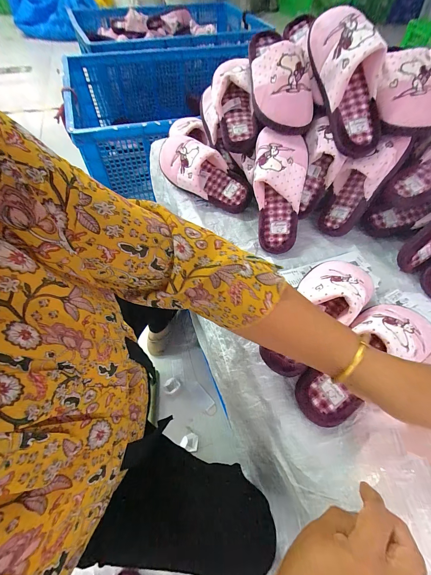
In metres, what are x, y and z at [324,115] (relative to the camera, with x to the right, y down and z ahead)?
(0.207, -0.327, 0.478)

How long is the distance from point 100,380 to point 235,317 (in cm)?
15.0

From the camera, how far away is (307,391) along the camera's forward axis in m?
0.33

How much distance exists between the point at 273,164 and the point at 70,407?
1.542 ft

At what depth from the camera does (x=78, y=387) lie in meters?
0.22

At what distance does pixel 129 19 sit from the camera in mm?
1230

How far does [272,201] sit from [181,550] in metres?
0.59

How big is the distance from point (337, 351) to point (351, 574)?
176 millimetres

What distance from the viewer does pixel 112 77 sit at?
3.463ft

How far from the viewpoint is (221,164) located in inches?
21.79

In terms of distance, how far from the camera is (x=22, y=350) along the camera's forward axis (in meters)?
0.17

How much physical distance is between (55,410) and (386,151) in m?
0.60

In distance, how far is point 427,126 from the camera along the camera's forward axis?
0.42 meters

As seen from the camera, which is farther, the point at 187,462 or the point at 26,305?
the point at 187,462

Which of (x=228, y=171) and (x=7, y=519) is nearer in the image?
(x=7, y=519)

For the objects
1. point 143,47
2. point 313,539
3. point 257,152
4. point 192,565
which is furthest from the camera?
point 143,47

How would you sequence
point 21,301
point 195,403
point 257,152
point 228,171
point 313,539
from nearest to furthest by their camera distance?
point 21,301 < point 313,539 < point 257,152 < point 228,171 < point 195,403

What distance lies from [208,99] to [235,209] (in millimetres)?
272

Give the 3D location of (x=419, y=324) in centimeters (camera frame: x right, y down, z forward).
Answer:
(29.8, 5.3, 36.8)

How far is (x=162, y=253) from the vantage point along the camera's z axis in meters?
0.24

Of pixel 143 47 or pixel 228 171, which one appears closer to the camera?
pixel 228 171

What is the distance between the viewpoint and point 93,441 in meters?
0.24

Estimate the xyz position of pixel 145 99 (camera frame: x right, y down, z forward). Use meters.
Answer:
(-0.325, -0.869, 1.163)
